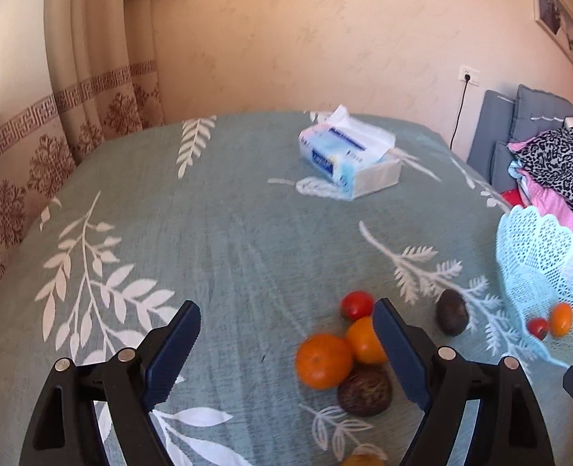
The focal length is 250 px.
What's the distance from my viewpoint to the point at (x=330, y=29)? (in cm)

Around 77 cm

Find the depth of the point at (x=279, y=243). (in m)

Around 0.25 m

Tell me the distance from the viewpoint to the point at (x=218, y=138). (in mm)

Around 391 mm

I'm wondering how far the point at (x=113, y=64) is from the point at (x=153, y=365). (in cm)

Around 75 cm

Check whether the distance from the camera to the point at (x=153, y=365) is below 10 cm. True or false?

True

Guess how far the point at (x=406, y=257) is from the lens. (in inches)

Around 9 in

